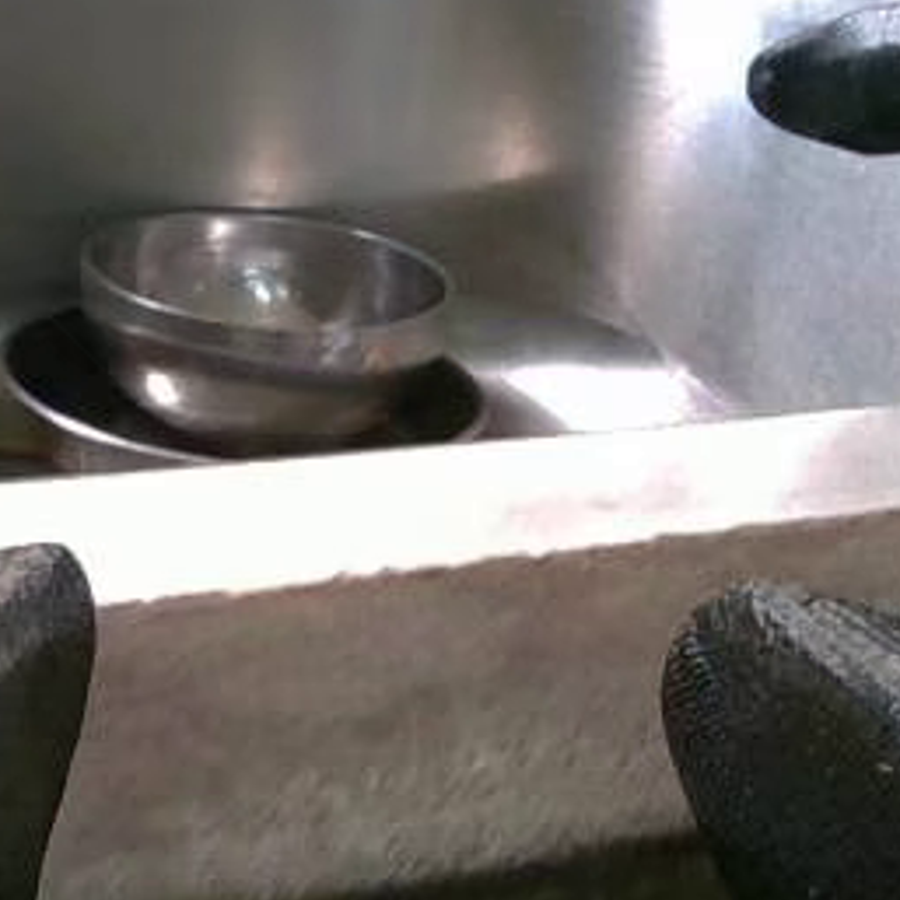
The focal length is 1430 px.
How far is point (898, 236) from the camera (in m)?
0.46
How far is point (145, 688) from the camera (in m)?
0.12
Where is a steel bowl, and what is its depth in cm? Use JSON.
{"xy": [211, 348], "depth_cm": 51.1}
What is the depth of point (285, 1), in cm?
56.8
